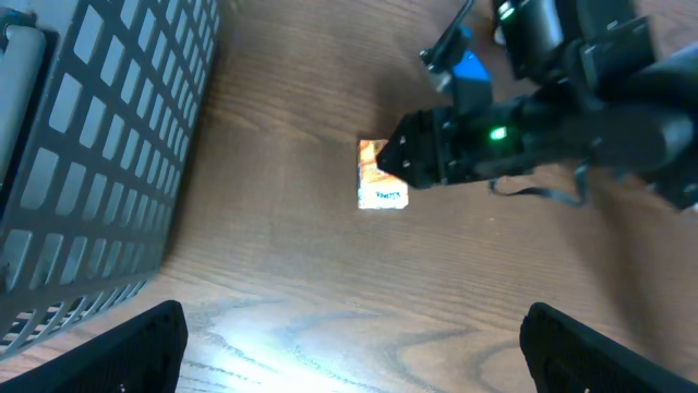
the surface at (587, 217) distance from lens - 439mm.
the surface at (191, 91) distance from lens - 331mm.
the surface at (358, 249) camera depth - 400mm.
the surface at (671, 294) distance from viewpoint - 433mm.
